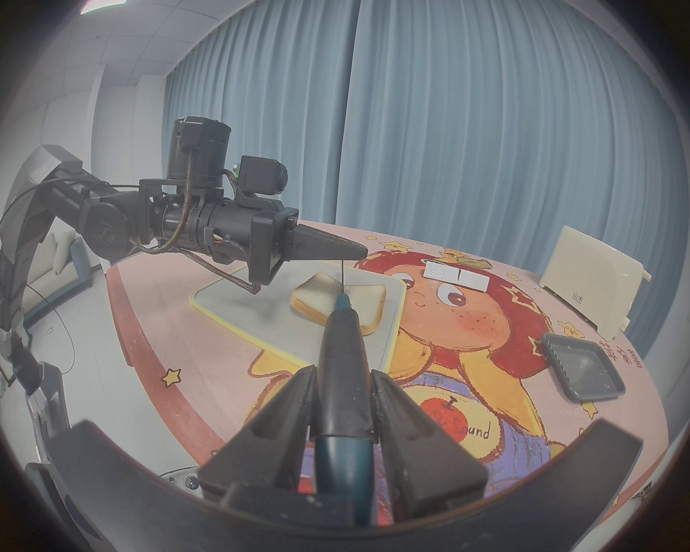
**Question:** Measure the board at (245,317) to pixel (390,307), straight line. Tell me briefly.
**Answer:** approx 169 millimeters

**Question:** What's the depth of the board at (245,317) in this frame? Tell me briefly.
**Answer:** Around 186 millimeters.

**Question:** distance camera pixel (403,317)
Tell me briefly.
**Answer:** Maybe 213 millimeters.

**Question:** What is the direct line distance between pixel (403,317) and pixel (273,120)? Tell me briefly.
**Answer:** Approximately 1516 millimeters.

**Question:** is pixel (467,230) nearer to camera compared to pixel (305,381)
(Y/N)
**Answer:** N

